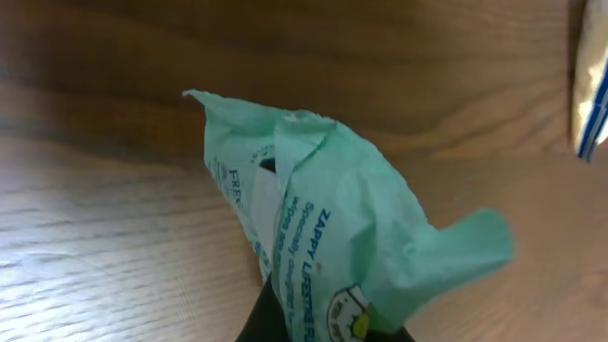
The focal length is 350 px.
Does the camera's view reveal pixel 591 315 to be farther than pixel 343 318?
Yes

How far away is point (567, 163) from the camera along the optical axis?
1.061ft

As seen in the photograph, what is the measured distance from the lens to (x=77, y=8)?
0.337 ft

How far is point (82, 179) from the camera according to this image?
11.3 cm

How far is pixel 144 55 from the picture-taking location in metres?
0.115

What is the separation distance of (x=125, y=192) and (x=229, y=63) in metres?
0.058

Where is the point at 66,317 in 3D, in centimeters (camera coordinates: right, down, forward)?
(-7.9, 4.9, 11.9)

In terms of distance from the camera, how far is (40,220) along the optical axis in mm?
109

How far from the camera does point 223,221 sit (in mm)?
143

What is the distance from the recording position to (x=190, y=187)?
0.435ft

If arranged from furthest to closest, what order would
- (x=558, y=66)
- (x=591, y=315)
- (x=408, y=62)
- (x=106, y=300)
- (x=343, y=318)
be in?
1. (x=591, y=315)
2. (x=558, y=66)
3. (x=408, y=62)
4. (x=106, y=300)
5. (x=343, y=318)

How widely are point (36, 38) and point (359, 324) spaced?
4.43 inches

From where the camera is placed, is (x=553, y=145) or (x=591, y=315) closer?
(x=553, y=145)

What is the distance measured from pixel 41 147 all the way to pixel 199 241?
61 millimetres

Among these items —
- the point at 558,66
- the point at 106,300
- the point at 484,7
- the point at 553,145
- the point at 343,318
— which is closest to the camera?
the point at 343,318

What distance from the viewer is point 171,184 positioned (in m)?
0.129

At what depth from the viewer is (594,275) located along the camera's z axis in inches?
17.79

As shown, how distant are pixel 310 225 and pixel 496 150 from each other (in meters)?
0.229

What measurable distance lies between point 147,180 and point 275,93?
0.059m

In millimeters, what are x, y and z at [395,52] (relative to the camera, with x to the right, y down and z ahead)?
(46, -59, 174)

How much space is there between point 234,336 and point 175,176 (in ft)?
0.260

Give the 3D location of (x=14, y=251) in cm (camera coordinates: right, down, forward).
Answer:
(-8.7, 2.4, 10.8)

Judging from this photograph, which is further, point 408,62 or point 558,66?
point 558,66
